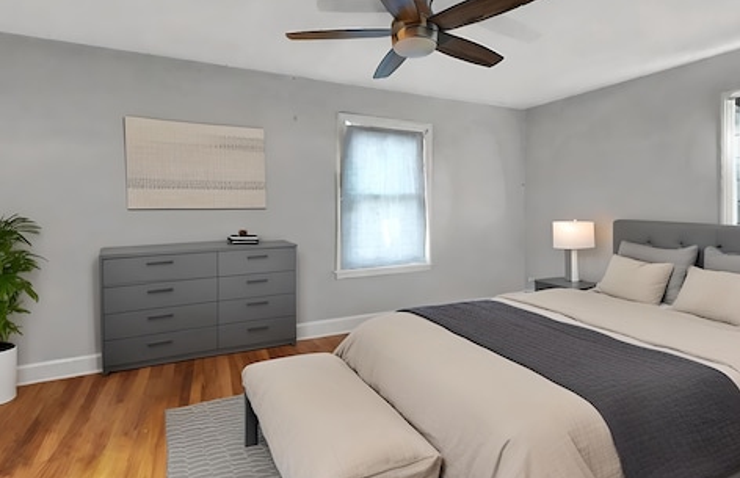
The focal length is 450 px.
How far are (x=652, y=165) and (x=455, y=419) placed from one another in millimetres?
3331

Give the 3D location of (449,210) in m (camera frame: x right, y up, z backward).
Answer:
(0.89, 0.32, -4.93)

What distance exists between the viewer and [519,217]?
17.5 ft

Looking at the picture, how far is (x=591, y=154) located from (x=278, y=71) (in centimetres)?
315

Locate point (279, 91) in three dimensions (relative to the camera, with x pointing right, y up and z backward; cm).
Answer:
(-81, 134, -404)

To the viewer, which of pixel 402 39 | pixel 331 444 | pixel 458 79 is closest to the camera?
pixel 331 444

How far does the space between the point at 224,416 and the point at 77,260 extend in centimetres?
172

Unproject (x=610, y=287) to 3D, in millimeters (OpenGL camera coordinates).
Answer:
(1859, -370, -3403)

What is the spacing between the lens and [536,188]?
16.9 ft

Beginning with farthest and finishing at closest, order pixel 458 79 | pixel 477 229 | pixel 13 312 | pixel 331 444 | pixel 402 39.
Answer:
pixel 477 229 > pixel 458 79 > pixel 13 312 > pixel 402 39 > pixel 331 444

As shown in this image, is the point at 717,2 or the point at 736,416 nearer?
the point at 736,416

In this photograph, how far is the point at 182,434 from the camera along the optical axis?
2.56m

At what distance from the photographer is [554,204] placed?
4920mm

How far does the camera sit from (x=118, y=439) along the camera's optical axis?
99.6 inches

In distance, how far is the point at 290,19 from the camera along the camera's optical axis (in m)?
2.78

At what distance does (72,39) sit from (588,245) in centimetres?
460

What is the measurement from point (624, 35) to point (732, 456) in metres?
2.57

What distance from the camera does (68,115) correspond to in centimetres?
335

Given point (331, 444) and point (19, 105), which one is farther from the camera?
point (19, 105)

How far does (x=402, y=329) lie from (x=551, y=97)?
11.4ft

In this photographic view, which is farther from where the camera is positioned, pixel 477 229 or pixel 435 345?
pixel 477 229

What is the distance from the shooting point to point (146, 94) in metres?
3.56

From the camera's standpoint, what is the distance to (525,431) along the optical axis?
1488 mm
